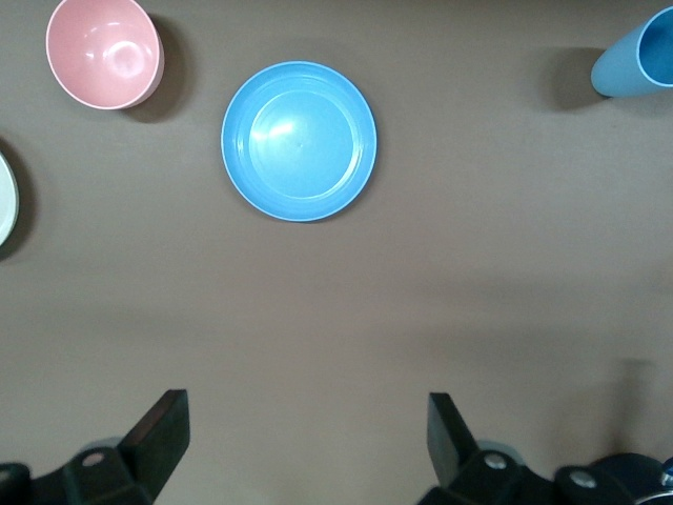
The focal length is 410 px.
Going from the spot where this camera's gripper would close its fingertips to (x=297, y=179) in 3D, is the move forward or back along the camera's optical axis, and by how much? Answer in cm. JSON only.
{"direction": "forward", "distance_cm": 37.6}

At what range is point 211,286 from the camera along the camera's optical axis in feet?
1.886

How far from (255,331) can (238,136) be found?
0.888ft

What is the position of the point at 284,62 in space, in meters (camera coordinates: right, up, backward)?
(-0.068, 0.237, -0.501)

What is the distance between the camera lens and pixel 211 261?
0.569m

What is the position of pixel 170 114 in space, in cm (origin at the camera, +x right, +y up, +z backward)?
(-22.4, 18.6, -53.8)

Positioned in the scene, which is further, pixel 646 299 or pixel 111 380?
pixel 111 380

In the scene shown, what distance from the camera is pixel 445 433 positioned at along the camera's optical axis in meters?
0.122

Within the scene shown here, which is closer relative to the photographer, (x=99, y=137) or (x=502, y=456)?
(x=502, y=456)

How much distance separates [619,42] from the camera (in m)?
0.460

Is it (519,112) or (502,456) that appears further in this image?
(519,112)

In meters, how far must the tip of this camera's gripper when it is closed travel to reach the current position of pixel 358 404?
0.466

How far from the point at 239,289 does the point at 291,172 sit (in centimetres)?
18.1

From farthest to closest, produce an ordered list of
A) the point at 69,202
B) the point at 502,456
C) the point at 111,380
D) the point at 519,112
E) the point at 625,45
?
the point at 111,380
the point at 69,202
the point at 519,112
the point at 625,45
the point at 502,456

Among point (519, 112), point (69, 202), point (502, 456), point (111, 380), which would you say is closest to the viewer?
point (502, 456)

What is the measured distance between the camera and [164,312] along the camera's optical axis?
1.915 ft

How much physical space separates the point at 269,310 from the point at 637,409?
0.555m

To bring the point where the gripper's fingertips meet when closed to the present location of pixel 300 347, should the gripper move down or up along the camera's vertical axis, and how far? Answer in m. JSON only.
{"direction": "down", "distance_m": 0.075}

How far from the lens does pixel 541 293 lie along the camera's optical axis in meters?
0.564

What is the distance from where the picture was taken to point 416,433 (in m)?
0.604

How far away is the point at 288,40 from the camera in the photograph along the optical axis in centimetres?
52.0

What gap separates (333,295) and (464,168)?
9.67 inches

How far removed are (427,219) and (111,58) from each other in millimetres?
460

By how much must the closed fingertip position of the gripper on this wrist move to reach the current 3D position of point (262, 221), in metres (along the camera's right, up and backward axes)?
(-0.094, 0.104, -0.394)

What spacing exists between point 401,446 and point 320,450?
0.122 meters

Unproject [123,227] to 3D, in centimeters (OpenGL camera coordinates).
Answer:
(-30.1, 3.7, -56.5)

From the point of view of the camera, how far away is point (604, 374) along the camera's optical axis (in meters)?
0.582
